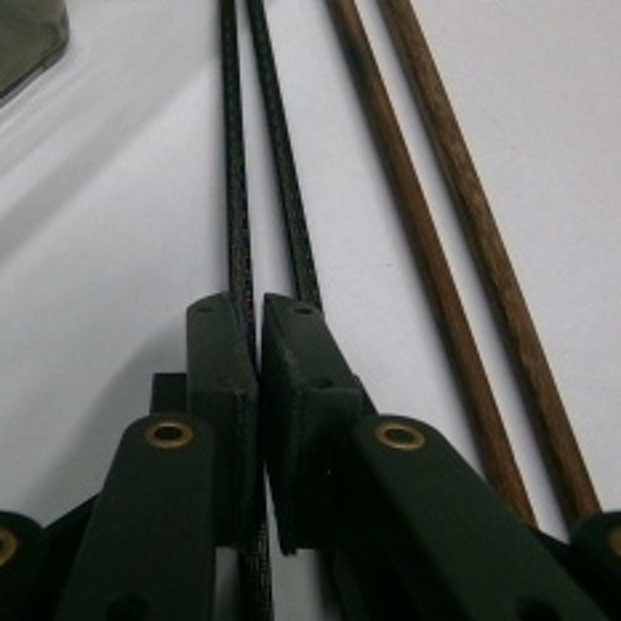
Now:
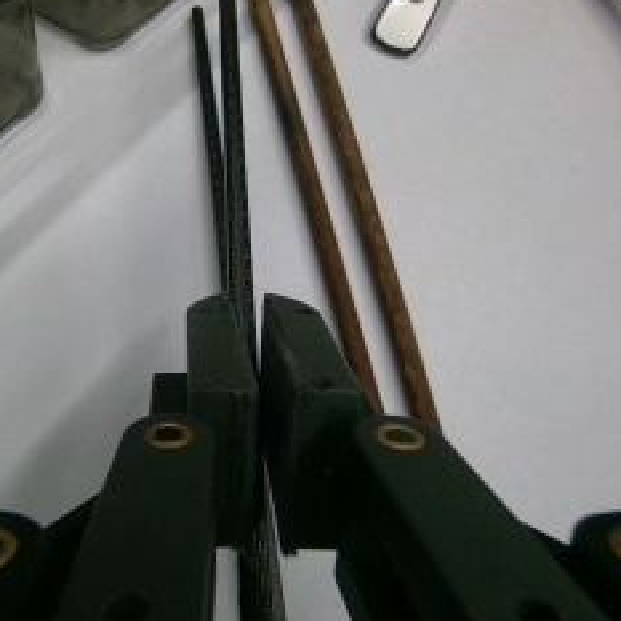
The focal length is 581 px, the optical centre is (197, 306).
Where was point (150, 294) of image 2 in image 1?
[202, 270]
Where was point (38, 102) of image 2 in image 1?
[64, 49]
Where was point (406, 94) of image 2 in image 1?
[496, 30]
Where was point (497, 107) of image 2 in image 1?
[607, 42]
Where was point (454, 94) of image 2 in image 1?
[553, 28]
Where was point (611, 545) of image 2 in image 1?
on the gripper
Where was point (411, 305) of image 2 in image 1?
[520, 278]
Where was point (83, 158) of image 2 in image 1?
[118, 113]
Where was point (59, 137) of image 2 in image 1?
[90, 89]
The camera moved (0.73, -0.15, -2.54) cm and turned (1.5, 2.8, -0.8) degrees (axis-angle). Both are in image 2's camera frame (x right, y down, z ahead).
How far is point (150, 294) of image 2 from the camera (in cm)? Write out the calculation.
Match in image 1: (202, 270)
Lens distortion: small
Corrected for the turn = (202, 270) rotated by (-1.5, -2.8, 0.8) degrees = (174, 285)
Disparity in x = 174 - 150 = 24 px
Pixels from centre = 174 - 197 = -23 px
Depth = (focal length * move right - pixels from centre * move ahead) / disparity = (581 * 0.73 - (-23) * (-2.54)) / 24 = (424.13 - 58.42) / 24 = 365.71 / 24 = 15.2 cm
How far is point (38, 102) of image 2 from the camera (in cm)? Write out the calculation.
Match in image 1: (64, 49)
Lens distortion: small
Corrected for the turn = (64, 49) rotated by (-1.5, -2.8, 0.8) degrees = (39, 62)
Disparity in y = 62 - 102 = -40 px
Pixels from centre = 62 - 306 = -244 px
Depth = (focal length * move down - pixels from centre * move ahead) / disparity = (581 * (-0.15) - (-244) * (-2.54)) / (-40) = (-87.15 - 619.76) / (-40) = -706.91 / (-40) = 17.7 cm
